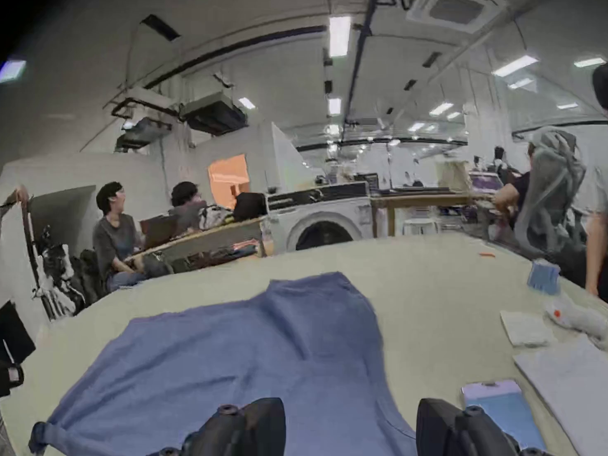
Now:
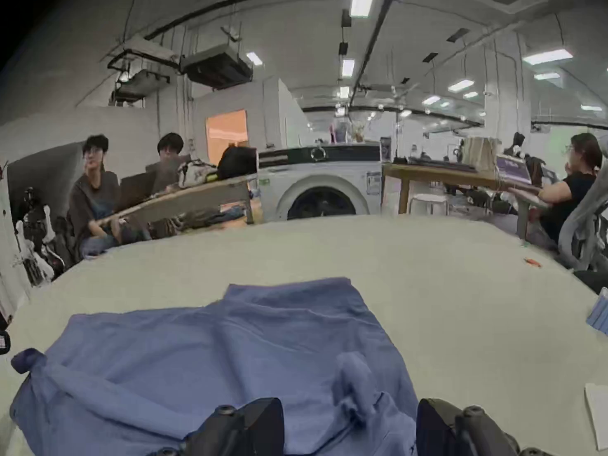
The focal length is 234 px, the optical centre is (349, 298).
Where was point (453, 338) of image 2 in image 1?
[407, 299]
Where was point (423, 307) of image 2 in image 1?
[390, 287]
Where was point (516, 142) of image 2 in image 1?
[497, 156]
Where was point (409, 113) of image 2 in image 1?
[398, 141]
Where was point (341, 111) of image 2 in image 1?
[334, 148]
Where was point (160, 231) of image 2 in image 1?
[179, 268]
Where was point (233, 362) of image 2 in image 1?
[278, 315]
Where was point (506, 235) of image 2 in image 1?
[473, 239]
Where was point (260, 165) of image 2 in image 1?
[269, 207]
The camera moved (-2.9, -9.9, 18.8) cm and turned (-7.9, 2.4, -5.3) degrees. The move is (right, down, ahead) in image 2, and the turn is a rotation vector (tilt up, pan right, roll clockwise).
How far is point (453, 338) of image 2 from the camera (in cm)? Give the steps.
In image 1: (407, 299)
Lens distortion: too large to triangulate
Depth: about 26.4 cm
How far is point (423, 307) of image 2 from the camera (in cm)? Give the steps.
In image 1: (390, 287)
Lens distortion: small
With the camera's turn undone = (390, 287) rotated by (7.9, -2.4, 5.3) degrees = (383, 258)
Disparity in y = 258 - 307 = -49 px
Pixels from centre = 258 - 298 = -40 px
Depth = (focal length * move down - pixels from centre * move ahead) / disparity = (234 * (-9.9) - (-40) * 18.8) / (-49) = (-2316.6 - (-752)) / (-49) = -1564.6 / (-49) = 31.9 cm
